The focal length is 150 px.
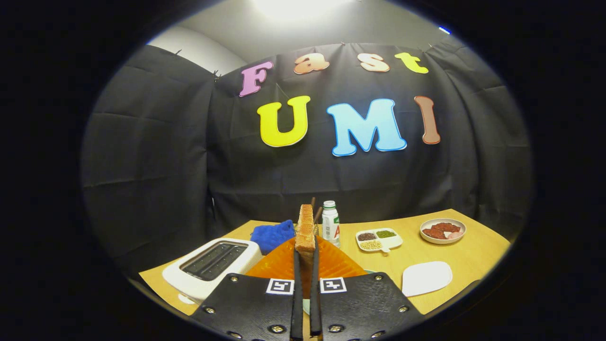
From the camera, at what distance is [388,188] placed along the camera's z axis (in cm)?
65.7

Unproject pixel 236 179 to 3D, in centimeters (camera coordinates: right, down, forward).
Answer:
(-42.7, 1.8, 86.9)

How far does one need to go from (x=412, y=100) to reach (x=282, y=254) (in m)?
0.899

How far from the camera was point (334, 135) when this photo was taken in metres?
0.705

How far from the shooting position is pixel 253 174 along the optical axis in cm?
83.6

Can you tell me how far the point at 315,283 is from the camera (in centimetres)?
6.4

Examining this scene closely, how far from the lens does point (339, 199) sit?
716 mm

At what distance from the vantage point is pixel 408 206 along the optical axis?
0.650 m

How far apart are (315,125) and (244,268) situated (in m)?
0.719

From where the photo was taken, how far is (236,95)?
0.848 m

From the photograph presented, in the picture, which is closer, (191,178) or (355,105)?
(355,105)

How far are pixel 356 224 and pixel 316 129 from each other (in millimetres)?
564

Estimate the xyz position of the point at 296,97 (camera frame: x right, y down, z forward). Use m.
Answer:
(-0.061, -0.500, 0.748)

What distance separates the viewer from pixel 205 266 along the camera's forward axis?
17.5 centimetres

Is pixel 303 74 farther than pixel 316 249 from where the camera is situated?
Yes

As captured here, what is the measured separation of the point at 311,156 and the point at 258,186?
1.171ft

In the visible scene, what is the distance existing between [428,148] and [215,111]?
1.354 m

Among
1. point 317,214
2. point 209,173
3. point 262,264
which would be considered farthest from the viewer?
point 209,173

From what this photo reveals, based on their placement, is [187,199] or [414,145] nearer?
[414,145]

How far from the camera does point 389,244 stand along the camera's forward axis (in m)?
0.441

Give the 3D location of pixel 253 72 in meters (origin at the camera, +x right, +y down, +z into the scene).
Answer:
(-0.381, -0.845, 0.808)

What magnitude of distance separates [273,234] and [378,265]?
0.380 meters

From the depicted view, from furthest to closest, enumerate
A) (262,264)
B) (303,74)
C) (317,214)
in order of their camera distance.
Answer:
(303,74) > (317,214) > (262,264)
